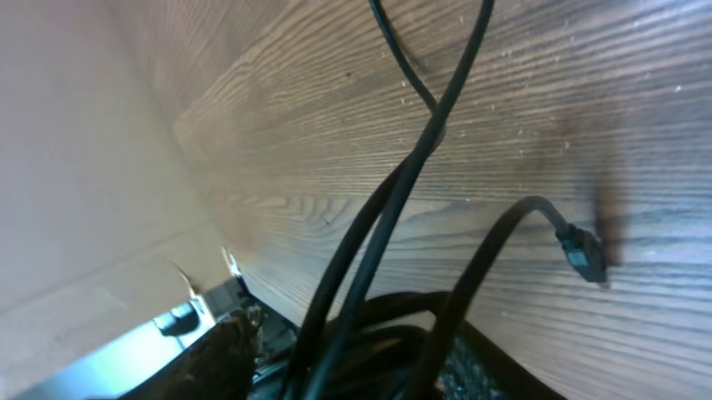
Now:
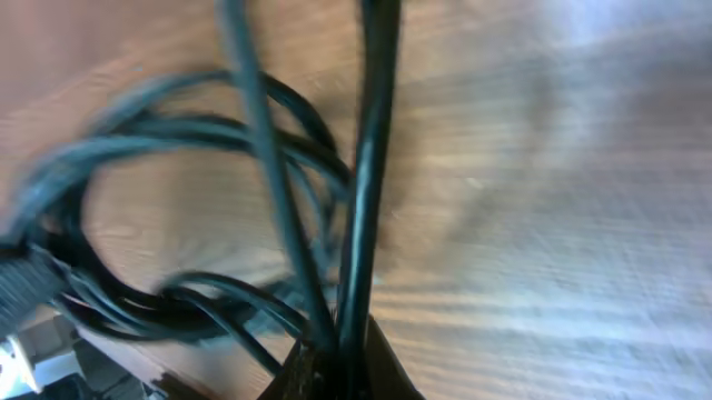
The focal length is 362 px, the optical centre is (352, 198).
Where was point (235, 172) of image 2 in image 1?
[376, 130]
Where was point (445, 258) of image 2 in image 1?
[633, 185]
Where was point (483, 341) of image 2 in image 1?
[692, 277]
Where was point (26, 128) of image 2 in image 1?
[191, 125]
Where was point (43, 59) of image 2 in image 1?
[198, 63]
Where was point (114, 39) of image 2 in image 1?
[252, 28]
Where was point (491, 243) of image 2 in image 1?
[703, 160]
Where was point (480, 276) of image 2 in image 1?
[685, 201]
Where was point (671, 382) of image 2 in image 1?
out of view
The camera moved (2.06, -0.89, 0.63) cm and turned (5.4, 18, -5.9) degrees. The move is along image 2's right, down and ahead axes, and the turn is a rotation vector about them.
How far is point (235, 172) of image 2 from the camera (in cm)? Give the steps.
Match in image 1: (376, 130)
Lens distortion: small
Without the rotation = (376, 130) rotated by (-5.4, -18, 5.9) degrees = (266, 161)
Parallax in x = 266 - 235 = 31 px
Pixels from centre = 266 - 352 = -86 px
Depth = (focal length * move right - pixels from centre * move ahead) / parallax = (362 * 2.06 - (-86) * 0.63) / 31 = (745.72 - (-54.18)) / 31 = 799.9 / 31 = 25.8 cm
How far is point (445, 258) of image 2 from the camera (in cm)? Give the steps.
Match in image 1: (633, 185)
Lens distortion: small
Without the rotation = (633, 185) rotated by (-5.4, -18, 5.9) degrees = (482, 238)
Parallax in x = 482 - 445 = 37 px
Pixels from centre = 482 - 352 = 130 px
Depth = (focal length * move right - pixels from centre * move ahead) / parallax = (362 * 2.06 - 130 * 0.63) / 37 = (745.72 - 81.9) / 37 = 663.82 / 37 = 17.9 cm
